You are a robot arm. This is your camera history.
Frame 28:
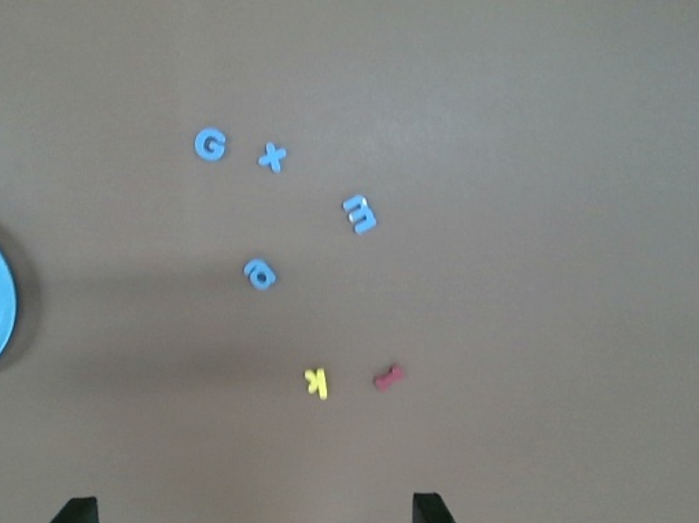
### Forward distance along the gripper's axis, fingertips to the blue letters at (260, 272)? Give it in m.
0.428 meters.

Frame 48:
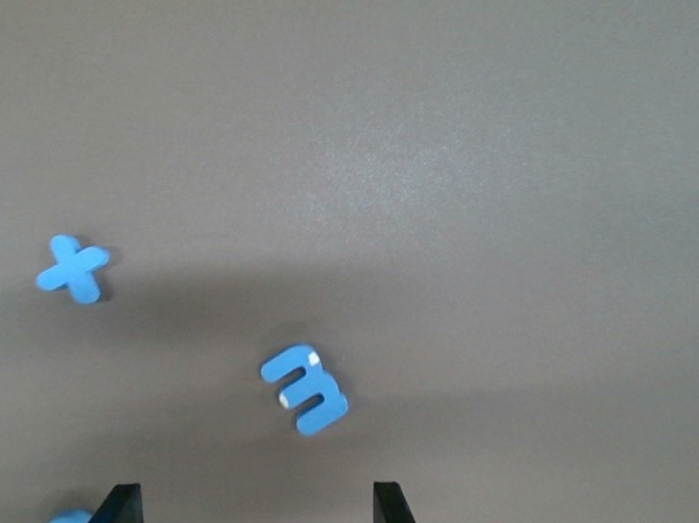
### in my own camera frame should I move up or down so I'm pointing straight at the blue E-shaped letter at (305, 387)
Up.

